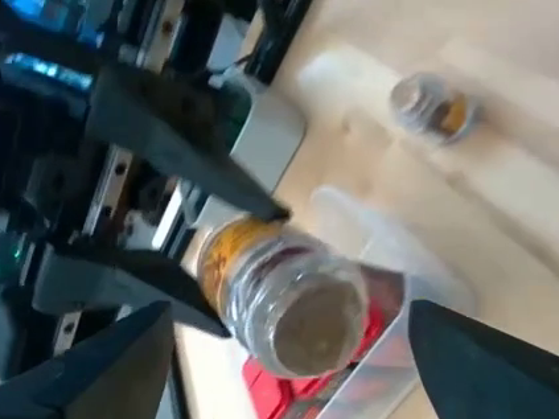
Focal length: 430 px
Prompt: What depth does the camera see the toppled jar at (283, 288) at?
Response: 4.4 in or so.

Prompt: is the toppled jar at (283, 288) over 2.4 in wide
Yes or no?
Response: No

